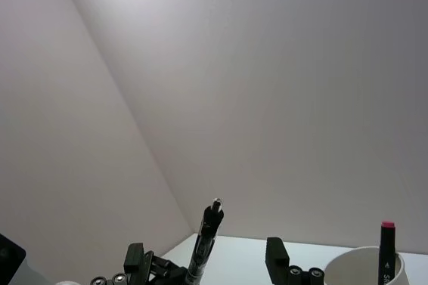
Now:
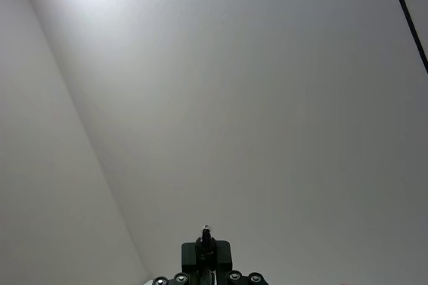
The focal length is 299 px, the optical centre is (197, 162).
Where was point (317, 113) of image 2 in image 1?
[354, 48]
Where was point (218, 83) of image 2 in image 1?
[246, 27]
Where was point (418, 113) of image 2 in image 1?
out of view
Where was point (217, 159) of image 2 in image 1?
[249, 109]
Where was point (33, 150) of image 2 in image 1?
[73, 114]
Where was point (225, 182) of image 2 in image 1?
[259, 132]
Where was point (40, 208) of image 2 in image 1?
[85, 168]
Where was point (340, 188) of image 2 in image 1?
[380, 128]
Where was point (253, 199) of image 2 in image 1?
[288, 147]
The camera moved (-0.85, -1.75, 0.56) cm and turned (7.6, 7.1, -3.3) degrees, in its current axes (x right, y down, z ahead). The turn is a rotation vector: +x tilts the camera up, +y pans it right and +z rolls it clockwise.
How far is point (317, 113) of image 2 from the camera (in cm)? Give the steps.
Same point in image 1: (354, 48)
Lens distortion: small
Without the rotation = (354, 48) rotated by (-7.6, -7.1, 3.3) degrees = (309, 104)
Shift in y = 104 - 113 = -9 px, too small to triangulate
Estimated depth ≈ 44.7 cm
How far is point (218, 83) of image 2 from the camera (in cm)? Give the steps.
Same point in image 1: (246, 27)
Lens distortion: small
Without the rotation = (246, 27) rotated by (-7.6, -7.1, 3.3) degrees = (213, 76)
Shift in y = 76 - 83 = -7 px, too small to triangulate
Estimated depth ≈ 56.2 cm
